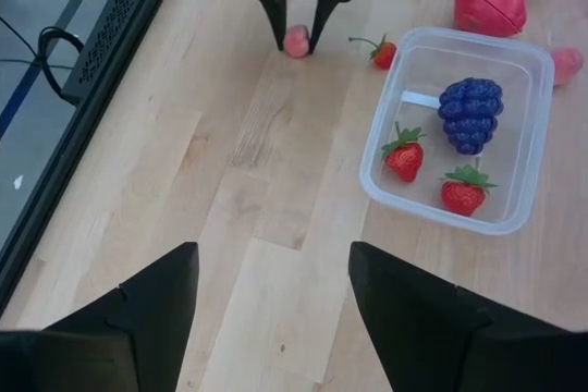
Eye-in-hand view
Distance from the claw tips to the loose strawberry at [383, 50] is estimated at 32.8cm.
